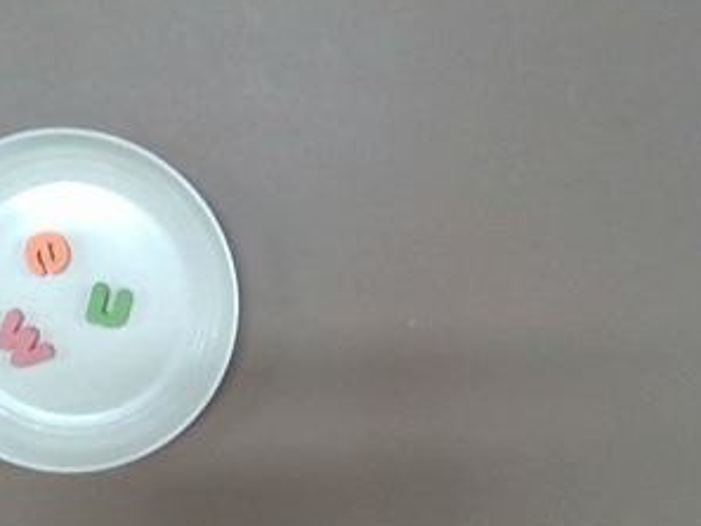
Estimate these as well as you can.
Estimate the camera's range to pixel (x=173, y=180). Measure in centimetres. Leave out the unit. 51.2
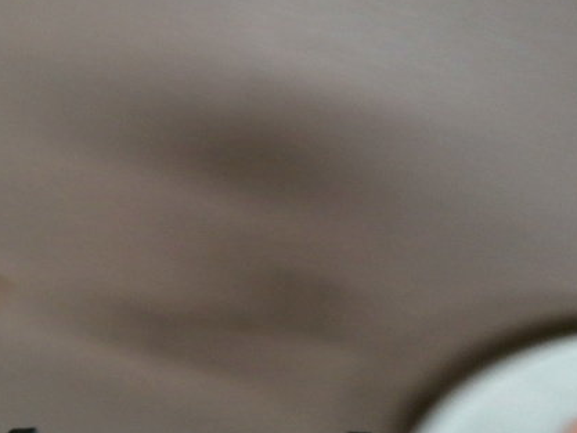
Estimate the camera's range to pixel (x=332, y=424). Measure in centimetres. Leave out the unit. 27.0
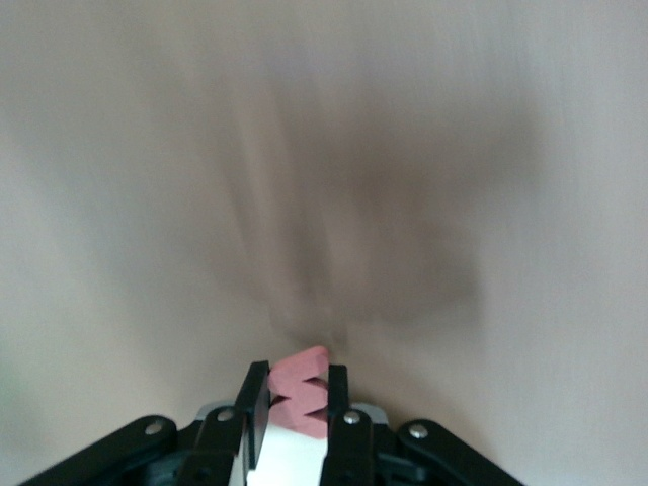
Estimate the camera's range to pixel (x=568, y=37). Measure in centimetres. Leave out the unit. 13.1
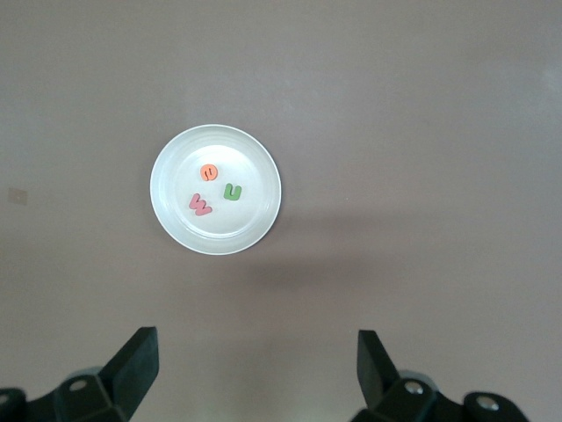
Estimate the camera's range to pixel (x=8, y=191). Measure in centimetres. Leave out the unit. 53.9
